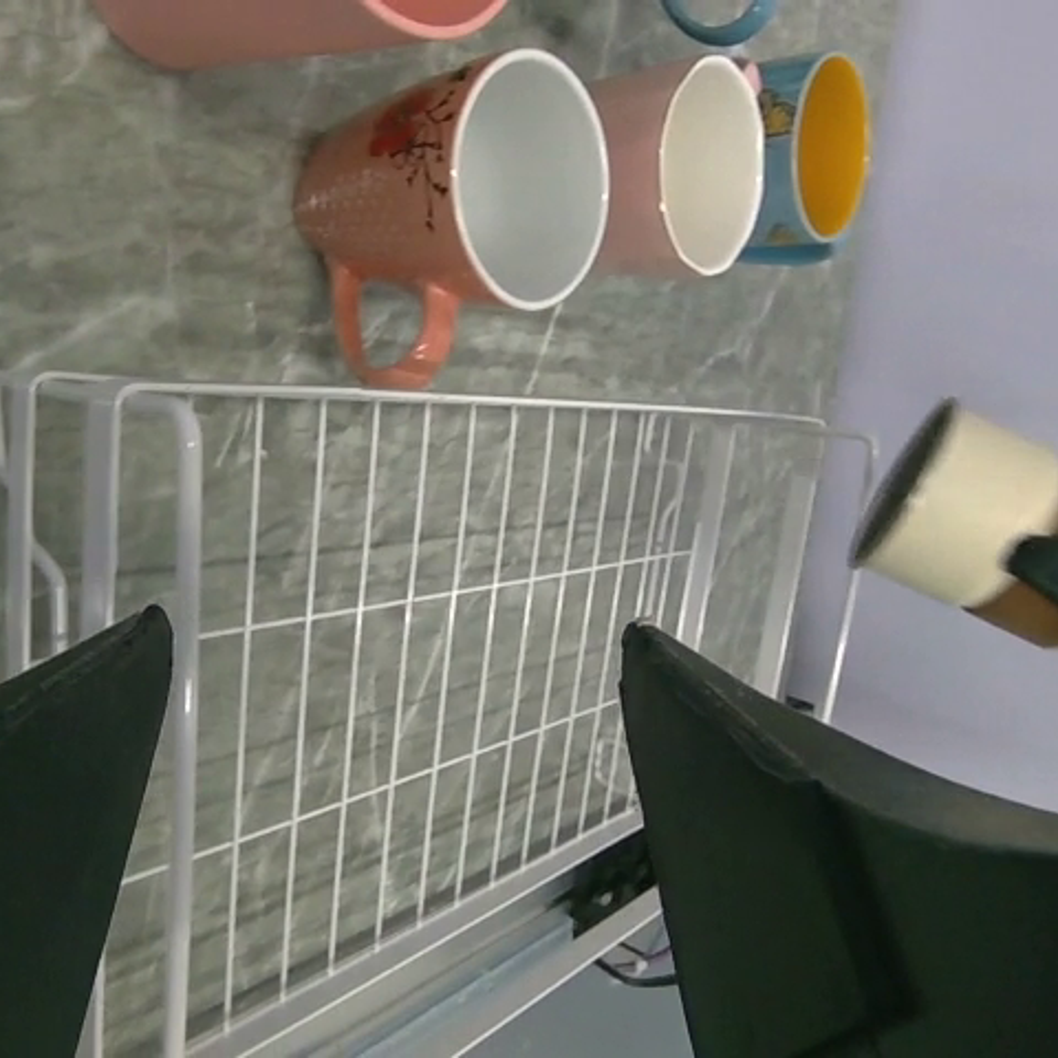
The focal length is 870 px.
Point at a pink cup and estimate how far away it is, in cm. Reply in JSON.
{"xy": [708, 181], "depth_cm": 37.3}
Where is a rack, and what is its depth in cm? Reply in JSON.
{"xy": [400, 578], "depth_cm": 42.3}
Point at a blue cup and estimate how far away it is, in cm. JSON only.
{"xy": [737, 31], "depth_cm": 39.9}
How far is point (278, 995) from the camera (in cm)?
42.0
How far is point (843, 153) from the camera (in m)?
0.434
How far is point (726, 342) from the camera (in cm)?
60.1
